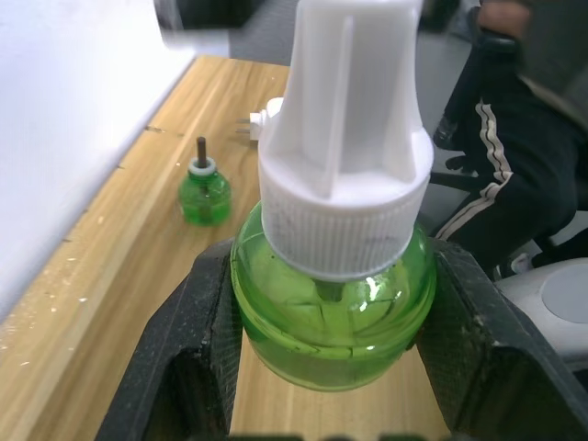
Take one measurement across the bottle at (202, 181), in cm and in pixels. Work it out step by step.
True span: about 3.5 cm
Edges: (183, 181), (227, 181)
Span in pixels = 227 - 183 = 44 px
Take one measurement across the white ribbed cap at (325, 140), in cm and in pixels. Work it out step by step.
True span: about 2.7 cm
Edges: (260, 140), (430, 140)
Span in pixels = 430 - 260 = 170 px
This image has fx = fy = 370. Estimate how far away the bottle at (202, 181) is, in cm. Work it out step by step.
Depth = focal length * true span / span in pixels = 370 * 3.5 / 44 = 29.4 cm
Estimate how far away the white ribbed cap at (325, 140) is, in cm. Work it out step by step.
Depth = focal length * true span / span in pixels = 370 * 2.7 / 170 = 5.9 cm
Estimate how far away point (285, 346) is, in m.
0.067
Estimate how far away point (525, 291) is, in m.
0.327
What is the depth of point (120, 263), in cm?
28.0
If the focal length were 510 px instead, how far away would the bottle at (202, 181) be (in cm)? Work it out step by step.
Depth = focal length * true span / span in pixels = 510 * 3.5 / 44 = 40.6 cm
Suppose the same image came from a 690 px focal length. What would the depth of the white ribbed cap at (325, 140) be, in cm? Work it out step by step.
Depth = focal length * true span / span in pixels = 690 * 2.7 / 170 = 11.0 cm
